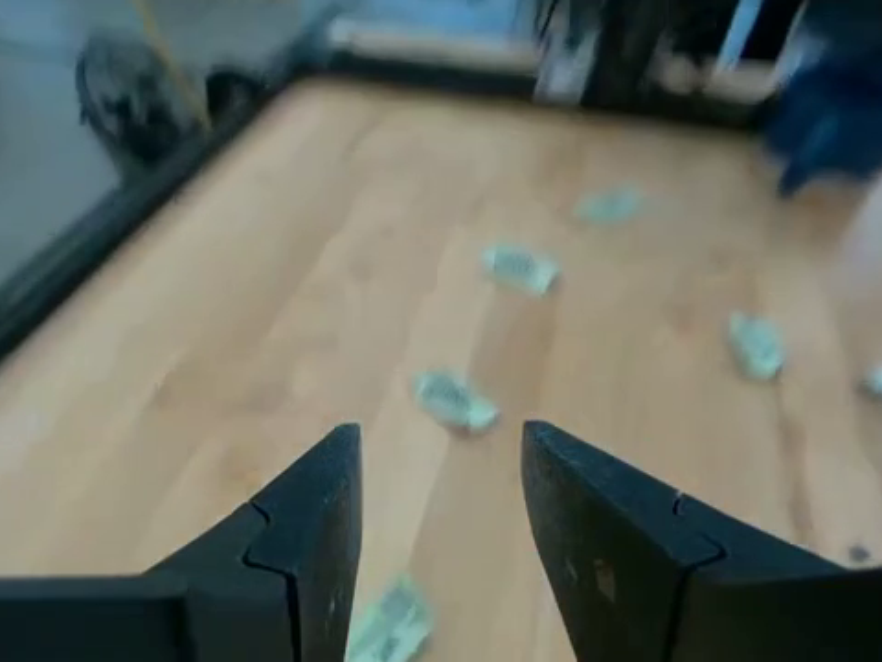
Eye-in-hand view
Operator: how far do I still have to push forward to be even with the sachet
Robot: 23.9 centimetres
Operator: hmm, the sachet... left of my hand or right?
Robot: Right
